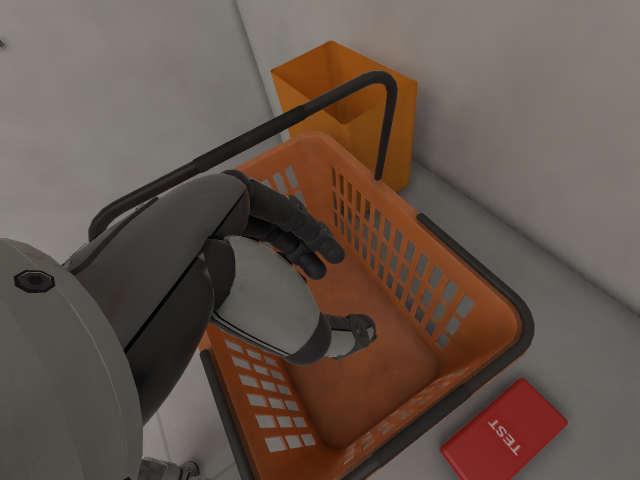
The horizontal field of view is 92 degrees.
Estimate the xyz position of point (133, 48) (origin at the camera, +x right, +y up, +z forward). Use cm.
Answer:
(-66.6, 68.3, 109.7)

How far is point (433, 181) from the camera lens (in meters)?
0.71

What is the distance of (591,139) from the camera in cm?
40.4

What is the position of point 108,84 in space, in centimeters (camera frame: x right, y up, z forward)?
(-77.3, 56.9, 112.4)

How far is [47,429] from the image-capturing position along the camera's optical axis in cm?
3.1

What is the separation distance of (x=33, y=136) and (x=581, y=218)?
63.01 inches

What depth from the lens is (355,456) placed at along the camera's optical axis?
0.28m

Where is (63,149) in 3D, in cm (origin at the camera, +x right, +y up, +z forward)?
(-98.2, 34.6, 117.7)

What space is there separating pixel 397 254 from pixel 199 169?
30.8 cm

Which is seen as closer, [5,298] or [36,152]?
[5,298]

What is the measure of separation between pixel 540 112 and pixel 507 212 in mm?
207

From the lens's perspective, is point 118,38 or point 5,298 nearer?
point 5,298

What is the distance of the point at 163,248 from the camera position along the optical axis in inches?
2.57

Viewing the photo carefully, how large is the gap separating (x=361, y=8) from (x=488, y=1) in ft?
0.97

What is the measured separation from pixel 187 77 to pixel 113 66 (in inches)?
9.94

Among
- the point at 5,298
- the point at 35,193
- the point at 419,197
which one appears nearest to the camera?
the point at 5,298

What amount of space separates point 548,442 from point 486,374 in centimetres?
24.9

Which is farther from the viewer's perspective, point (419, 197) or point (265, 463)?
point (419, 197)

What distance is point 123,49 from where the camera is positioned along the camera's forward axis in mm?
1084

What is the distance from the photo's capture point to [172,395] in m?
1.43

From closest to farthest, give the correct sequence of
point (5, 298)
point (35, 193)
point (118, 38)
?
point (5, 298) → point (118, 38) → point (35, 193)

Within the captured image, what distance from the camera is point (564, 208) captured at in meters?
0.49

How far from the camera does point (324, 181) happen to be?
0.56 m
